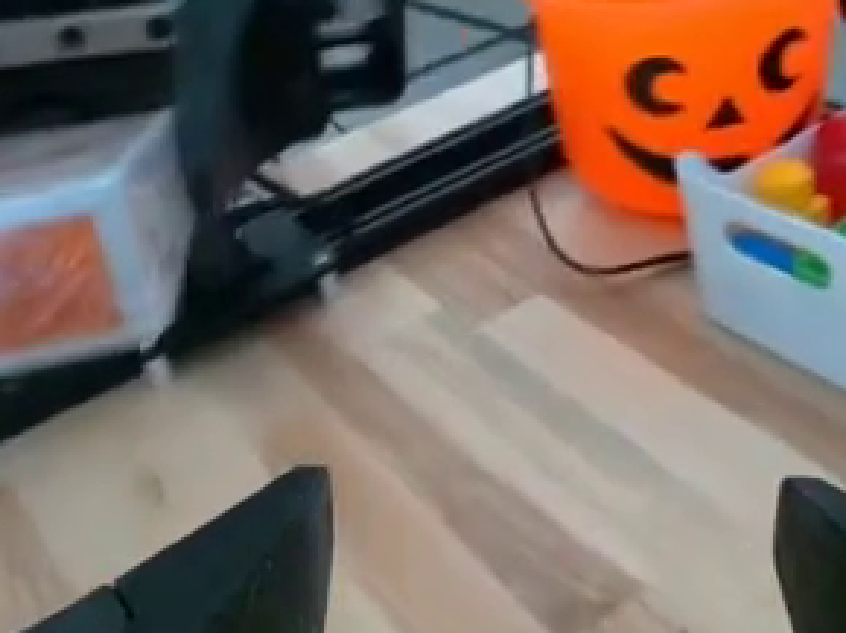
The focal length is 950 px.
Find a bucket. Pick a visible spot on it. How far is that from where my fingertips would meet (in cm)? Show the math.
Where the fingertips would meet: at (561, 509), depth: about 10.9 cm
Bucket: at (678, 42), depth: about 46.7 cm
Ahead = object depth - fingertip depth = 46.7 - 10.9 = 35.8 cm
Right of the fingertips: about 9.2 cm
Down from the fingertips: about -16.9 cm
Distance = sqrt(ahead^2 + right^2 + down^2) = sqrt(35.8^2 + 9.2^2 + (-16.9)^2) = 40.6 cm
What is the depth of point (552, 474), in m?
0.407
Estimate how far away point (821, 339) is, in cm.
41.0
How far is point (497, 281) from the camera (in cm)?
53.5
